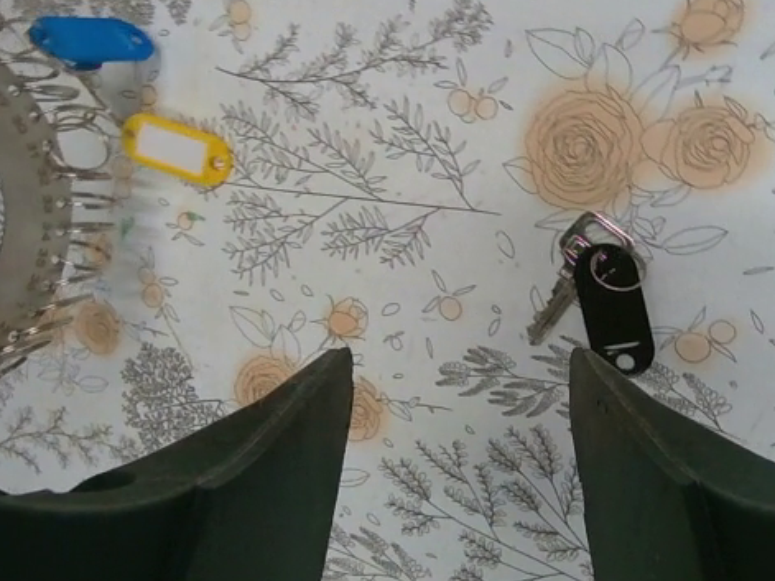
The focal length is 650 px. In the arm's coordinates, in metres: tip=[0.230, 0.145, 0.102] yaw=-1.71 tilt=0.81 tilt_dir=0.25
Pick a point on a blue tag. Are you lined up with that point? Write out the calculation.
Blue tag: pixel (86, 43)
Spot straight below the gripper: (555, 302)
Error right in the image: about -0.174 m
Error up in the image: about 0.096 m
Image right, in the arm's axes = (cos(yaw), sin(yaw)) = (cos(-1.71), sin(-1.71)) = (-0.139, -0.990)
Image up, in the arm's axes = (-sin(yaw), cos(yaw)) = (0.990, -0.139)
Move = error right * image right + error up * image up = -0.174 * (-0.139, -0.990) + 0.096 * (0.990, -0.139) = (0.119, 0.159) m
Goal = tip + move = (0.230, 0.145) + (0.119, 0.159) = (0.349, 0.304) m
Length of the move = sqrt(0.119^2 + 0.159^2) = 0.199 m
Lined up (within 0.02 m)? 0.199 >= 0.02, so no
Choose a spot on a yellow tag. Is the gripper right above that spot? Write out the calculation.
Yellow tag: pixel (194, 155)
Spot straight below the gripper: (555, 302)
Error right in the image: about -0.155 m
Error up in the image: about 0.055 m
Image right, in the arm's axes = (cos(yaw), sin(yaw)) = (cos(-1.71), sin(-1.71)) = (-0.139, -0.990)
Image up, in the arm's axes = (-sin(yaw), cos(yaw)) = (0.990, -0.139)
Move = error right * image right + error up * image up = -0.155 * (-0.139, -0.990) + 0.055 * (0.990, -0.139) = (0.076, 0.146) m
Goal = tip + move = (0.230, 0.145) + (0.076, 0.146) = (0.306, 0.291) m
Length of the move = sqrt(0.076^2 + 0.146^2) = 0.165 m
Lined up (within 0.02 m)? 0.165 >= 0.02, so no
